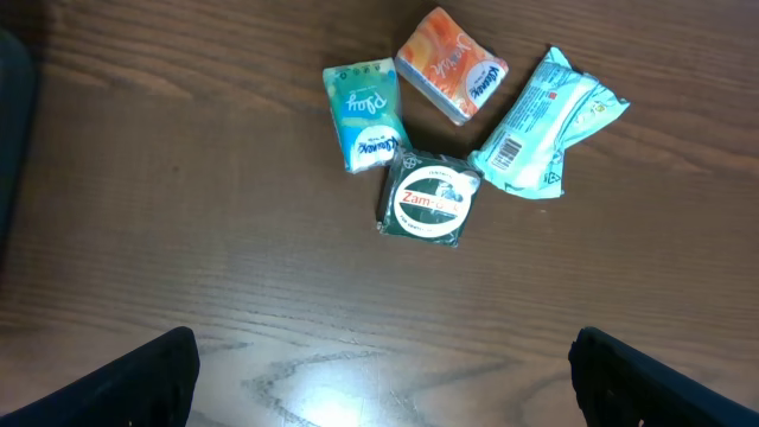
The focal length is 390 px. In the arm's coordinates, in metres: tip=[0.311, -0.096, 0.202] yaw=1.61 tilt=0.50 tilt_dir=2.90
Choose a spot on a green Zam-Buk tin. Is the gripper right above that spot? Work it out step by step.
Green Zam-Buk tin: pixel (433, 182)
Going straight down, the gripper lands at: (341, 262)
Error right in the picture ≈ 0.062 m
Error up in the picture ≈ 0.061 m
Picture right, in the arm's axes = (cos(yaw), sin(yaw)) = (cos(1.61), sin(1.61)) = (-0.039, 0.999)
Picture up, in the arm's axes = (-sin(yaw), cos(yaw)) = (-0.999, -0.039)
Move = error right * picture right + error up * picture up = 0.062 * (-0.039, 0.999) + 0.061 * (-0.999, -0.039) = (-0.063, 0.060) m
New position = tip + move = (0.311, -0.096) + (-0.063, 0.060) = (0.248, -0.036) m
Distance to move = sqrt((-0.063)^2 + 0.060^2) = 0.087 m
Lined up (within 0.02 m)? 0.087 >= 0.02, so no
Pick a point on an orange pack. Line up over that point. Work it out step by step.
Orange pack: pixel (444, 63)
Going straight down, the gripper lands at: (341, 262)
Error right in the picture ≈ 0.072 m
Error up in the picture ≈ 0.150 m
Picture right, in the arm's axes = (cos(yaw), sin(yaw)) = (cos(1.61), sin(1.61)) = (-0.039, 0.999)
Picture up, in the arm's axes = (-sin(yaw), cos(yaw)) = (-0.999, -0.039)
Move = error right * picture right + error up * picture up = 0.072 * (-0.039, 0.999) + 0.150 * (-0.999, -0.039) = (-0.153, 0.066) m
New position = tip + move = (0.311, -0.096) + (-0.153, 0.066) = (0.158, -0.030) m
Distance to move = sqrt((-0.153)^2 + 0.066^2) = 0.167 m
Lined up before moving (within 0.02 m)? 0.167 >= 0.02, so no
